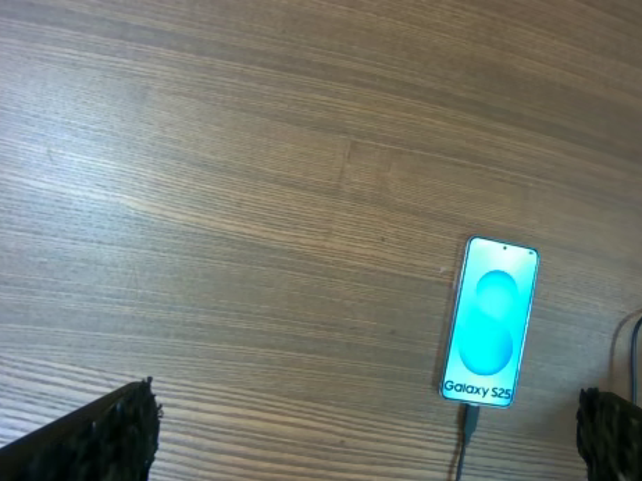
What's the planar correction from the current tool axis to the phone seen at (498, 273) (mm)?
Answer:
right 108; down 122
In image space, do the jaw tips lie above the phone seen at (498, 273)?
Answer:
no
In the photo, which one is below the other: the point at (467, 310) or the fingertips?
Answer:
the fingertips
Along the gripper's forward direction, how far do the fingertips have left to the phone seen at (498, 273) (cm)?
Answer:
28.2
